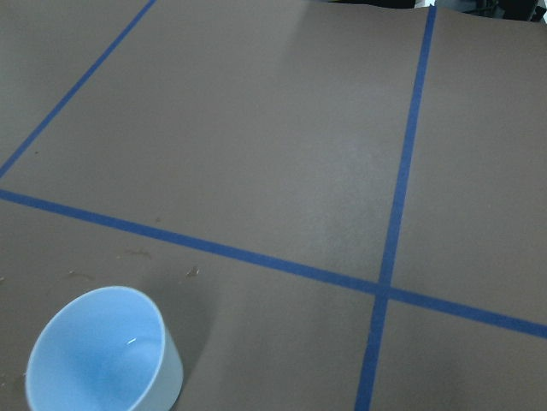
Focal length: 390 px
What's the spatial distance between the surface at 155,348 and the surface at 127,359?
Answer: 2.2 cm
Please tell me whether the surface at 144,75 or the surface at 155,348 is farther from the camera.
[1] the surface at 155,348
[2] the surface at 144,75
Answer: 2
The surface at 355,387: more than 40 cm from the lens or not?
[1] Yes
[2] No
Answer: 2
